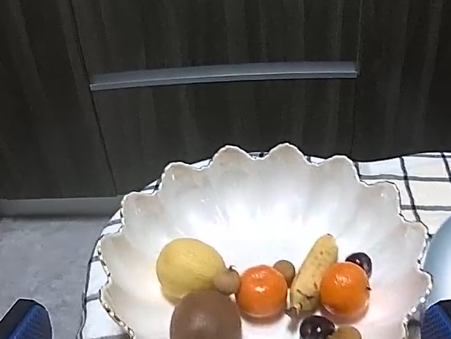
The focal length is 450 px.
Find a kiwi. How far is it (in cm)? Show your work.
Position in the image: (206, 320)
Opposite edges: (169, 329), (241, 329)
Apparent size = 241 - 169 = 72 px
True size ~ 5.7 cm
Distance = focal length * true size / apparent size = 450 * 5.7 / 72 = 35.6 cm
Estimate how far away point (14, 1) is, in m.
0.835
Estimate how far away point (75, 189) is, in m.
1.162
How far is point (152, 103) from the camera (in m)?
1.000
